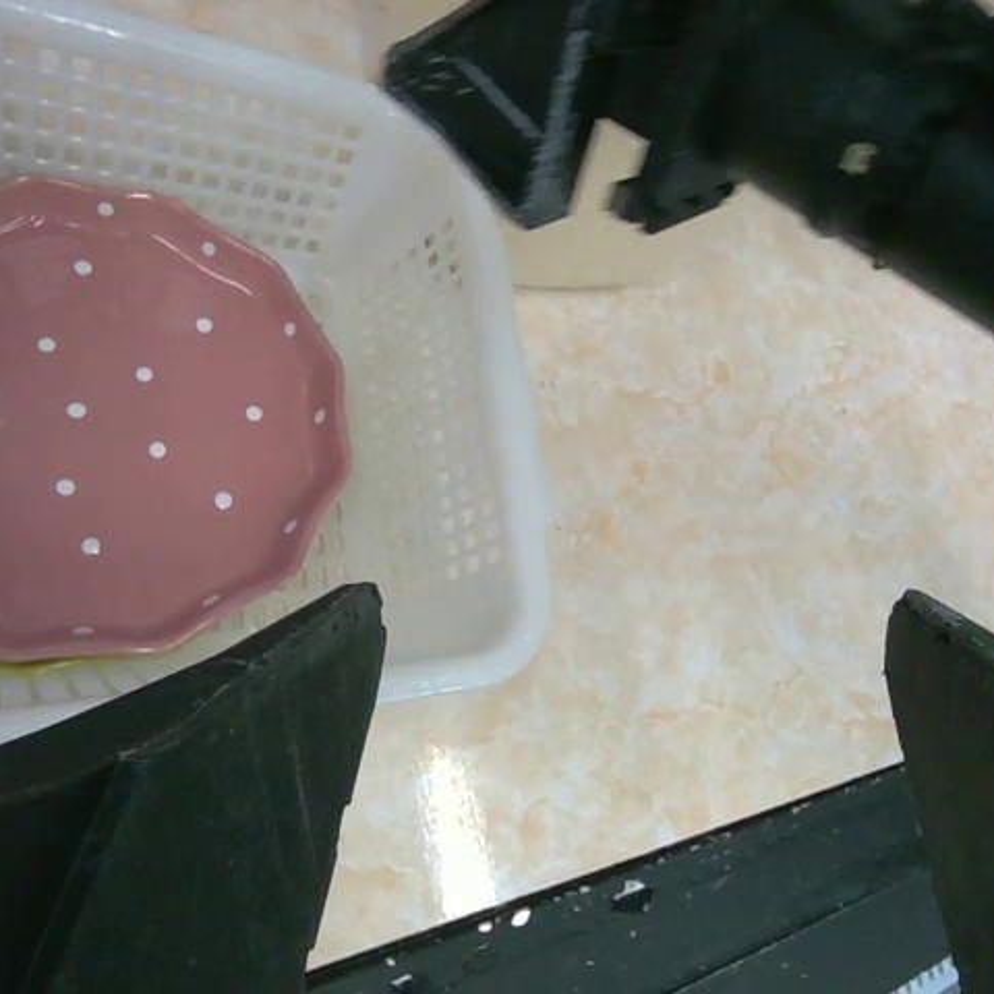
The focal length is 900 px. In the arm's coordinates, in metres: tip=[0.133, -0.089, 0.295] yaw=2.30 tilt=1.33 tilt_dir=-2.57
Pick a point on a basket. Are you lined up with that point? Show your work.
Basket: at (59, 88)
Going straight down, the gripper lands at: (252, 779)
Error right in the picture ≈ -0.127 m
Error up in the picture ≈ 0.237 m
Picture right, in the arm's axes = (cos(yaw), sin(yaw)) = (cos(2.30), sin(2.30)) = (-0.666, 0.746)
Picture up, in the arm's axes = (-sin(yaw), cos(yaw)) = (-0.746, -0.666)
Move = error right × picture right + error up × picture up = -0.127 × (-0.666, 0.746) + 0.237 × (-0.746, -0.666) = (-0.092, -0.253) m
Goal = tip + move = (0.133, -0.089) + (-0.092, -0.253) = (0.041, -0.342) m
Length of the move = √((-0.092)² + (-0.253)²) = 0.269 m
Lined up (within 0.02 m)? 0.269 ≥ 0.02, so no
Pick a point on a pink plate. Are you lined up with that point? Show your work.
Pink plate: at (46, 433)
Going straight down, the gripper lands at: (252, 779)
Error right in the picture ≈ -0.102 m
Error up in the picture ≈ 0.118 m
Picture right, in the arm's axes = (cos(yaw), sin(yaw)) = (cos(2.30), sin(2.30)) = (-0.666, 0.746)
Picture up, in the arm's axes = (-sin(yaw), cos(yaw)) = (-0.746, -0.666)
Move = error right × picture right + error up × picture up = -0.102 × (-0.666, 0.746) + 0.118 × (-0.746, -0.666) = (-0.020, -0.155) m
Goal = tip + move = (0.133, -0.089) + (-0.020, -0.155) = (0.113, -0.244) m
Length of the move = √((-0.020)² + (-0.155)²) = 0.156 m
Lined up (within 0.02 m)? 0.156 ≥ 0.02, so no
